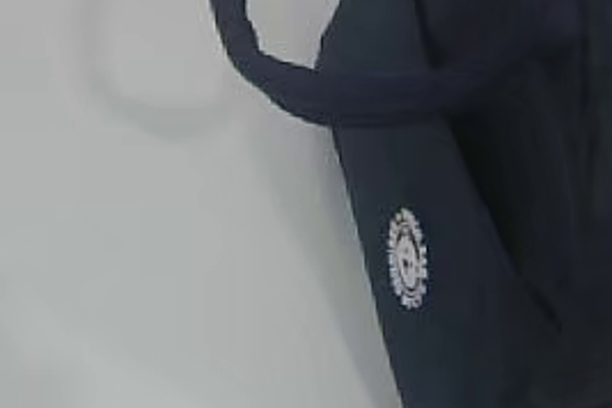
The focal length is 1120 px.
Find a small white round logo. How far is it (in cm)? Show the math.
Location: (406, 239)
Edges: (408, 209), (408, 308)
Span in pixels = 308 - 209 = 99 px
True span: about 3.7 cm
Depth = focal length * true span / span in pixels = 1120 * 3.7 / 99 = 41.9 cm
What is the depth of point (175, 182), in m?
0.467
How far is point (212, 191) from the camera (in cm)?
46.7
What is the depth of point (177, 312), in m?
0.437
